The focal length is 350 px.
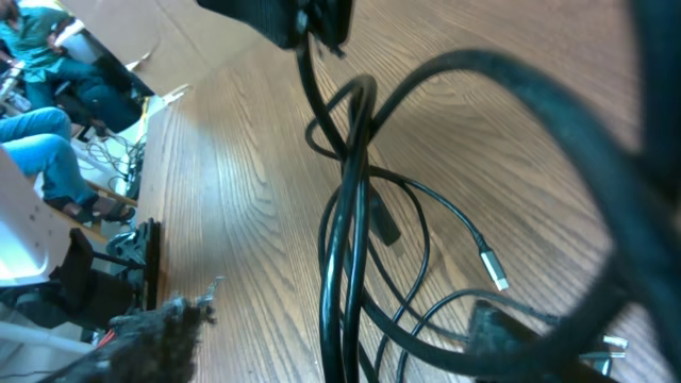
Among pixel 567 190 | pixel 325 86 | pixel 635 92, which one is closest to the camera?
pixel 567 190

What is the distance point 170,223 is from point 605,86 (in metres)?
0.614

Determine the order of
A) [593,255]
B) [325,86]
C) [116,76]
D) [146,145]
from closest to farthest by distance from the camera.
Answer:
[593,255] → [325,86] → [146,145] → [116,76]

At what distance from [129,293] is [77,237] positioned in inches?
4.13

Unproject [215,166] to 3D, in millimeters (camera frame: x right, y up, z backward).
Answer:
(-213, 41, -600)

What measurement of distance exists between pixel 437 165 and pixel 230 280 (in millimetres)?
291

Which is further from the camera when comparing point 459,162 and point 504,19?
point 504,19

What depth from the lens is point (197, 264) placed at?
480mm

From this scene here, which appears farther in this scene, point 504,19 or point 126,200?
point 126,200

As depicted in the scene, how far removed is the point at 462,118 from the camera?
1.370 ft

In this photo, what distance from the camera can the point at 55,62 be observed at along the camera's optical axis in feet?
9.200

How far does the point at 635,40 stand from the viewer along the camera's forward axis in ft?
1.229

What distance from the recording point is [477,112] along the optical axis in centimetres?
41.4

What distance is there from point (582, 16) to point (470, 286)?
1.232ft

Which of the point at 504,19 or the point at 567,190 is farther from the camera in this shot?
the point at 504,19

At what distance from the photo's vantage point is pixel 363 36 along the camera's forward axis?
24.73 inches

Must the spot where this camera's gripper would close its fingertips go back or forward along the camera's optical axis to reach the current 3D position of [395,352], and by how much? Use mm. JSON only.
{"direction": "forward", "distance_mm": 209}

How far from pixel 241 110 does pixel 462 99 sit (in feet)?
1.385

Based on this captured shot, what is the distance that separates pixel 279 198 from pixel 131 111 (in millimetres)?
3469

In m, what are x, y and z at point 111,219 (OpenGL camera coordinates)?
(-1.345, -0.177, -2.034)

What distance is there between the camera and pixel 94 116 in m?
3.139

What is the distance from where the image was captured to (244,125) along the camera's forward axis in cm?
63.5

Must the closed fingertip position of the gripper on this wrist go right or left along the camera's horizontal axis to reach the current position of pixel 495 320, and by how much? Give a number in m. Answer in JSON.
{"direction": "right", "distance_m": 0.037}

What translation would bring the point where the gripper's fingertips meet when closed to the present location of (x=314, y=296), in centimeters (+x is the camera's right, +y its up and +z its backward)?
(-2.5, -7.9, -27.6)

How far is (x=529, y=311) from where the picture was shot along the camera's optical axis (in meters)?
0.277

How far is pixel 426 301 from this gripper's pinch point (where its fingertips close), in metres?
0.246

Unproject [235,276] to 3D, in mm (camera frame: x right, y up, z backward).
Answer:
(-129, -109, -436)
